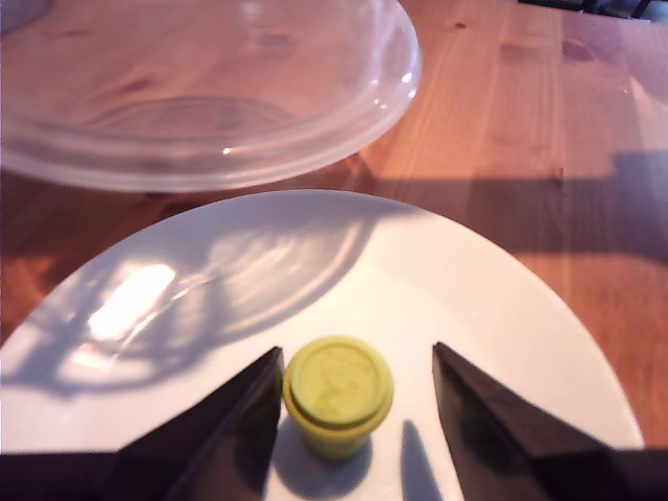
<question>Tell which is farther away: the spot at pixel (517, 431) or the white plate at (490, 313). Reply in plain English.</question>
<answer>Looking at the spot at pixel (517, 431) and the white plate at (490, 313), the one further back is the white plate at (490, 313).</answer>
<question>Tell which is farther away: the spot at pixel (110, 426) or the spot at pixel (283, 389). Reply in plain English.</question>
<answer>Looking at the spot at pixel (110, 426) and the spot at pixel (283, 389), the one further back is the spot at pixel (110, 426).</answer>
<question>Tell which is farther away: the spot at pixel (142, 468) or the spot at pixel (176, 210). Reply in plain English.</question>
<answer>Looking at the spot at pixel (142, 468) and the spot at pixel (176, 210), the one further back is the spot at pixel (176, 210).</answer>
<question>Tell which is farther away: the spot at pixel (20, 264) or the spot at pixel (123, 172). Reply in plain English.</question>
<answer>Looking at the spot at pixel (20, 264) and the spot at pixel (123, 172), the one further back is the spot at pixel (20, 264).</answer>
